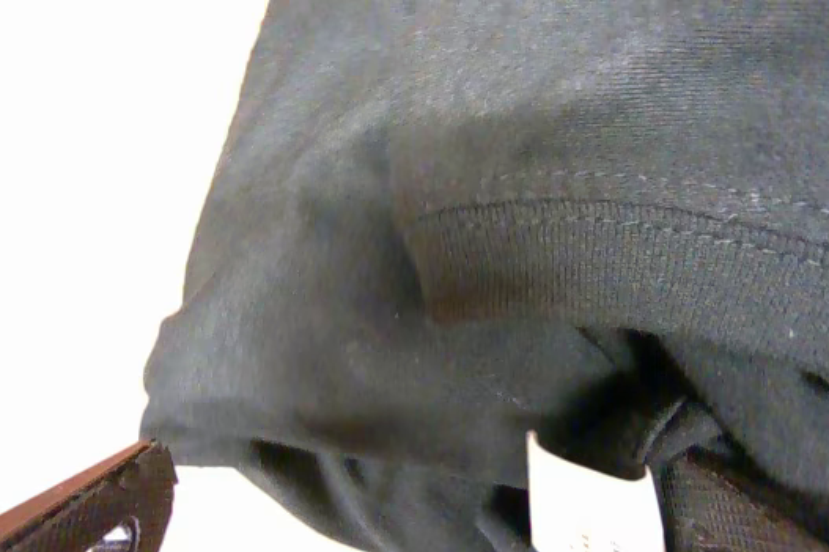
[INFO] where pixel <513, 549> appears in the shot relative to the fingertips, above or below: below
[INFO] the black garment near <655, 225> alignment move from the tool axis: 0.03 meters right and 0.05 meters up
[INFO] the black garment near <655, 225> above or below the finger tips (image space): above
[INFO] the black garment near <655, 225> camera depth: 0.06 meters
